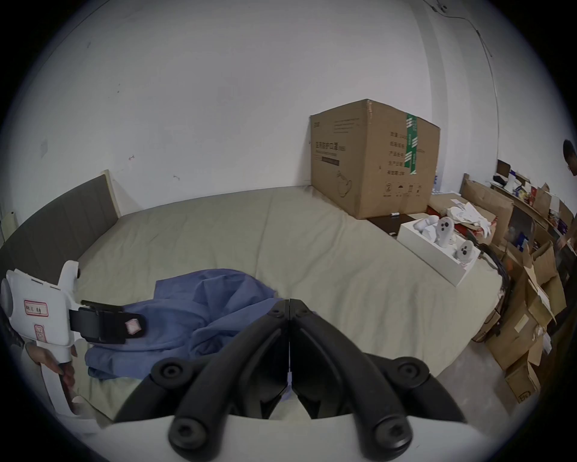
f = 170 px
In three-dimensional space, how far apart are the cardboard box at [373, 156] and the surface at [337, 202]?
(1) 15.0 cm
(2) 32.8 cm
2
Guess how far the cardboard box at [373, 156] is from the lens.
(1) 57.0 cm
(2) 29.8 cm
1
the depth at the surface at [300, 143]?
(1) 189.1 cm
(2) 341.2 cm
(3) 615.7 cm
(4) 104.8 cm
4
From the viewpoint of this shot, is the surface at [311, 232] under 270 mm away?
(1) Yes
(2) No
2
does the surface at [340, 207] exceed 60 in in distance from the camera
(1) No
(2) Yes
1
